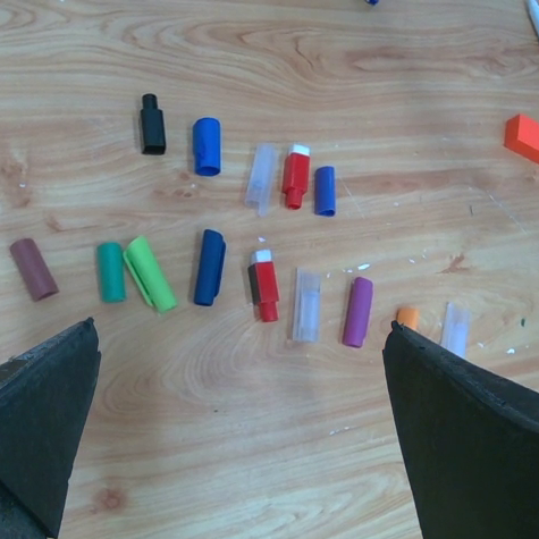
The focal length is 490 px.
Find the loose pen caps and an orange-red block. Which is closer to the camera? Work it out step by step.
Loose pen caps: at (208, 267), depth ≈ 27.0 cm
Orange-red block: at (536, 140), depth ≈ 37.5 cm
Compare the depths: 27.0 < 37.5
Answer: loose pen caps
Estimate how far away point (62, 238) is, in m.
0.257
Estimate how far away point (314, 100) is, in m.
0.331
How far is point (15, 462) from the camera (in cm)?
9.4
